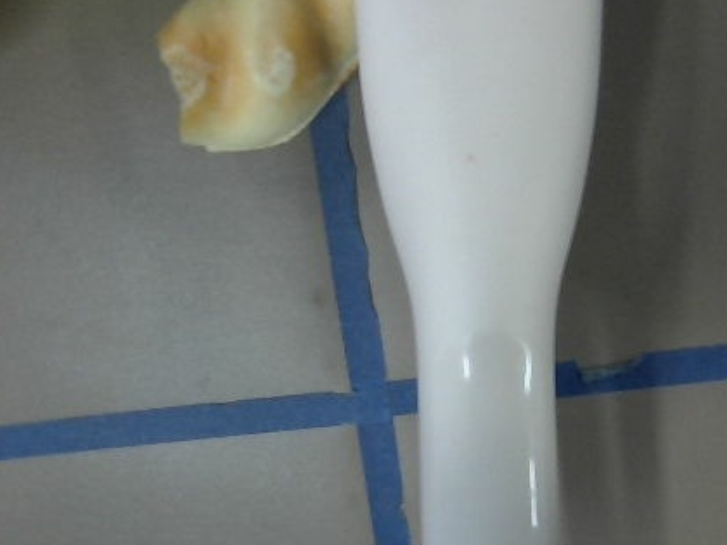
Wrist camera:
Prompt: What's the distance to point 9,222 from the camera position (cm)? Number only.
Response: 20.4

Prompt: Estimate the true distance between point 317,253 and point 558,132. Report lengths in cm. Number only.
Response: 8.3

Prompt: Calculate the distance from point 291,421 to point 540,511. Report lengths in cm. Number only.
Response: 9.2

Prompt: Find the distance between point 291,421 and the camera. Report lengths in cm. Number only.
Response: 21.2

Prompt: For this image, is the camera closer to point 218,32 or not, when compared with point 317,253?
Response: Yes.

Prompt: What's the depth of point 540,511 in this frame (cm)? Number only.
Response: 13.4

